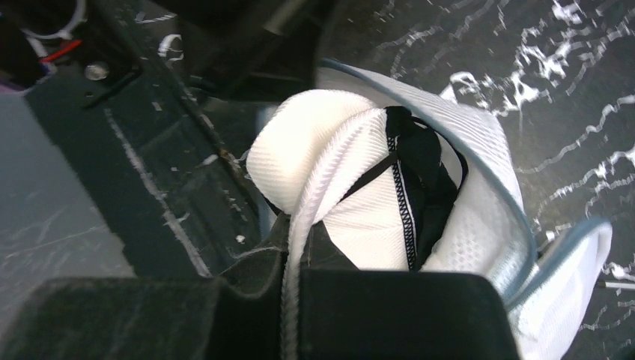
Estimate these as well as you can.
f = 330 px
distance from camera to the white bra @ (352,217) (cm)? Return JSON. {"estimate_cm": 15.2}
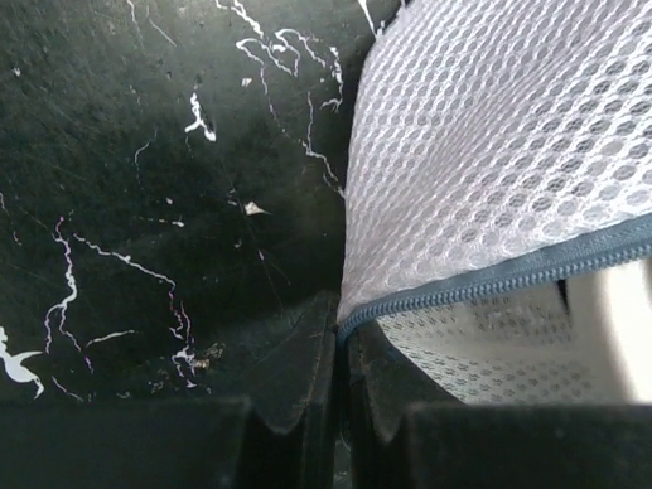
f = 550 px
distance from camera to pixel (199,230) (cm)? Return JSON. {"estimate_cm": 19.1}
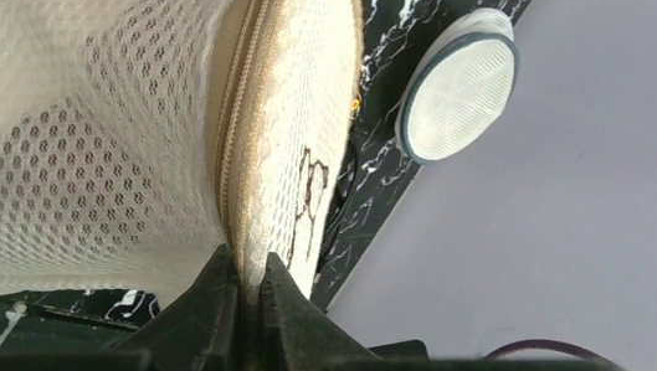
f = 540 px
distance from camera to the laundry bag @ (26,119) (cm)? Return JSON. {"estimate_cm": 14.8}
